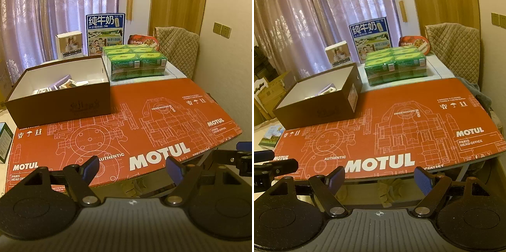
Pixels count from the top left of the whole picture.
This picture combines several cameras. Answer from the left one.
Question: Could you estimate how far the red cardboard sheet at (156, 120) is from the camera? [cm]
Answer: 45.5

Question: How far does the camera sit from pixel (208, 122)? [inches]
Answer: 17.8

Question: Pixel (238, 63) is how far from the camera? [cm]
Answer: 71.2

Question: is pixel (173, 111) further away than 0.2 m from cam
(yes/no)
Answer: Yes

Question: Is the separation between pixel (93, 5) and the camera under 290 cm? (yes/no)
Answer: Yes

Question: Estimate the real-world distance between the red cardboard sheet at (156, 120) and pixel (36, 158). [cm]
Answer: 38.2

